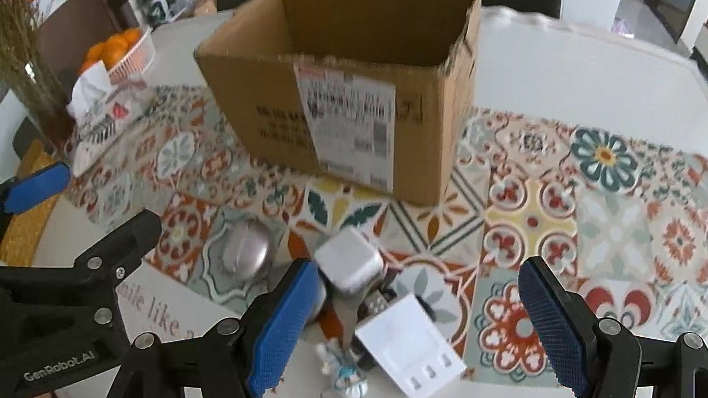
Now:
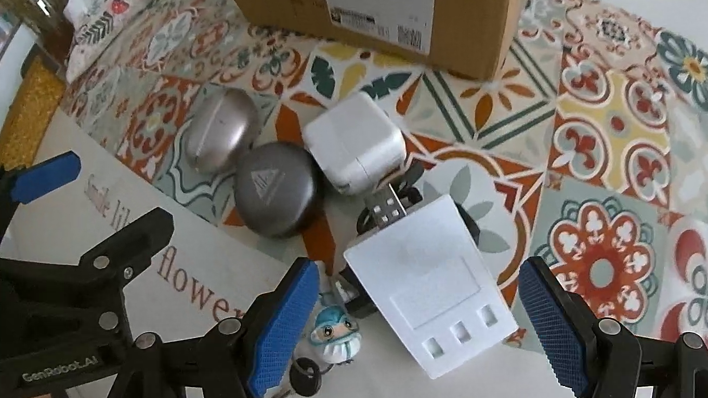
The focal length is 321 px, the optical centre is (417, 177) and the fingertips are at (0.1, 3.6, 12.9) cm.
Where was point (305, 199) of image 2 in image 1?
[321, 300]
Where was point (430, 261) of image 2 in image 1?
[406, 329]
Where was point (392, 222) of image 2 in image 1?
[380, 311]
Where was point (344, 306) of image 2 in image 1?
[356, 364]
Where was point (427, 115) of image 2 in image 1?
[394, 235]
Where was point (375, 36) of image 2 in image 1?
[353, 179]
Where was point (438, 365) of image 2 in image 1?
[419, 394]
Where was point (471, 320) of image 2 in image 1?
[435, 363]
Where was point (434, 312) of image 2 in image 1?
[412, 360]
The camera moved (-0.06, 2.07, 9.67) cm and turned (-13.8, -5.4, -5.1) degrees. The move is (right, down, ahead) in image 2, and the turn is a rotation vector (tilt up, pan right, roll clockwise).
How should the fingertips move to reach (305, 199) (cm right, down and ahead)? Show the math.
In image 1: (321, 300)
Lens distortion: too large to triangulate
Estimated depth ≈ 15.8 cm
Right of the camera ≈ -5.8 cm
Down from the camera ≈ 1.1 cm
Offset = (right, down, depth) − fingertips = (-5.8, 1.1, 15.8) − (0.1, 3.6, 12.9) = (-5.9, -2.5, 2.9) cm
If I closed now, would that point be between the fingertips? no
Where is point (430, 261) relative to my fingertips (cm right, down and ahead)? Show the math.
In image 1: (406, 329)
Lens distortion: too large to triangulate
Estimated depth ≈ 12.7 cm
Right of the camera = (x − centre x) × depth / focal length = (430 − 417) × 12.7 / 321 = 0.5 cm
Down from the camera = (y − centre y) × depth / focal length = (261 − 177) × 12.7 / 321 = 3.3 cm
Offset = (right, down, depth) − fingertips = (0.5, 3.3, 12.7) − (0.1, 3.6, 12.9) = (0.4, -0.3, -0.2) cm
If I closed now, would that point be between the fingertips? yes
